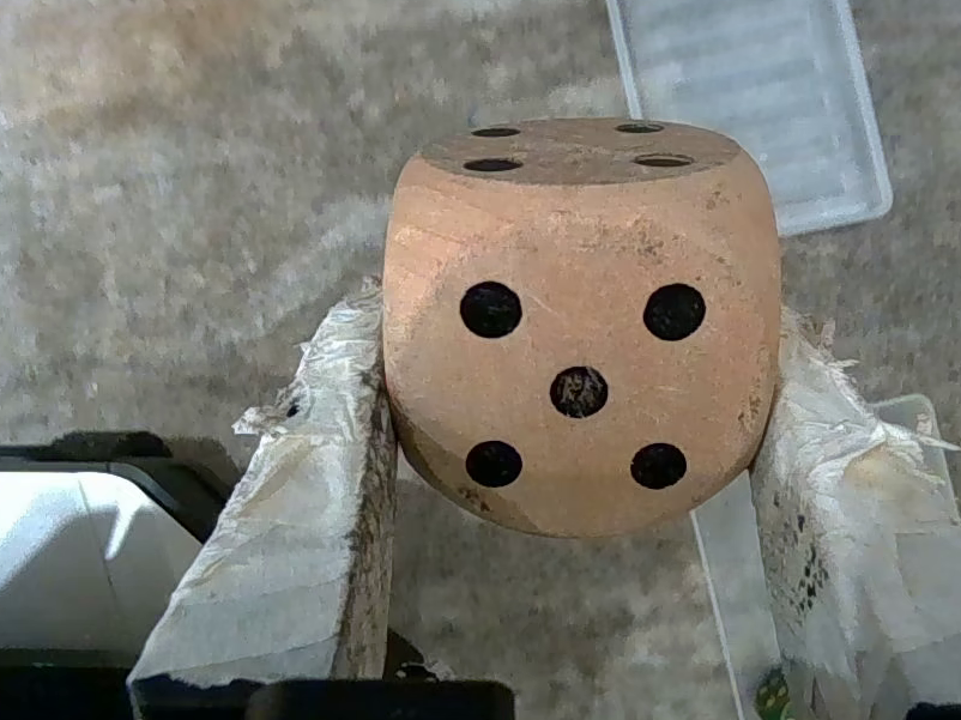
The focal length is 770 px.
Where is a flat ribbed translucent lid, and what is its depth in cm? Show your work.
Pixel: (745, 58)
Edge pixels: (627, 101), (859, 48)
Size in pixels = sqrt((859 - 627)**2 + (101 - 48)**2) = 238 px
True size ~ 18.9 cm
Distance from the camera = focal length * true size / size in pixels = 770 * 18.9 / 238 = 61.1 cm
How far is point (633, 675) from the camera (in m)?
0.61
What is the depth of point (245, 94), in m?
0.65
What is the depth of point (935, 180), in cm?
60.8
